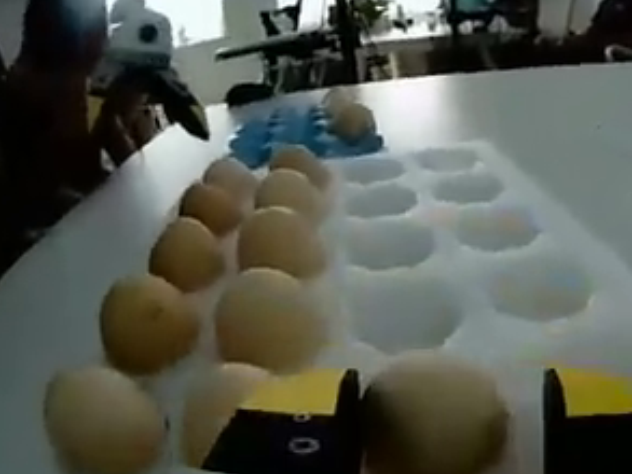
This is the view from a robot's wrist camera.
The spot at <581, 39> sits 188.9 centimeters from the camera.
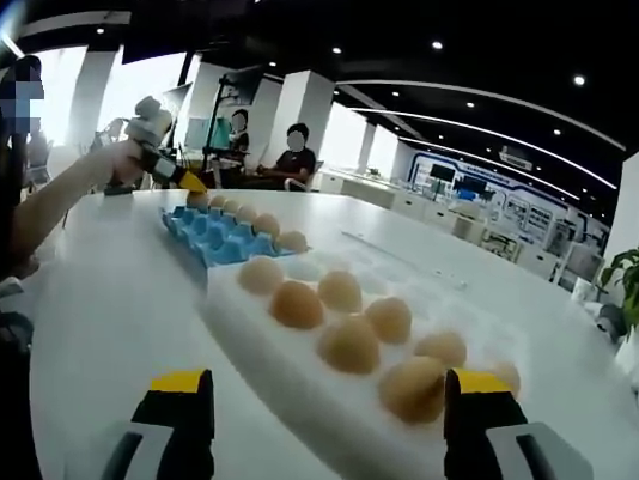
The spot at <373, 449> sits 9.7 centimeters from the camera.
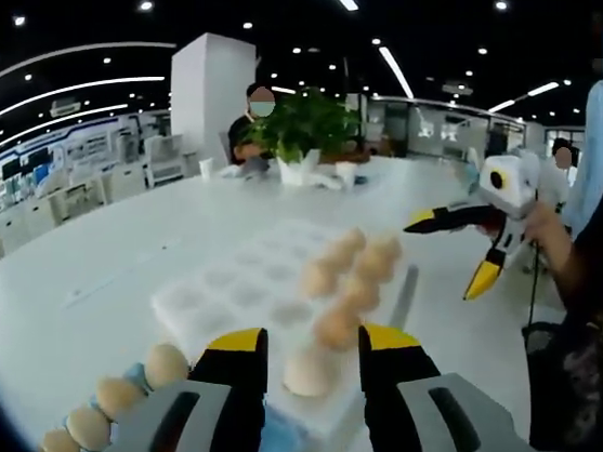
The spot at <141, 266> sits 32.9 centimeters from the camera.
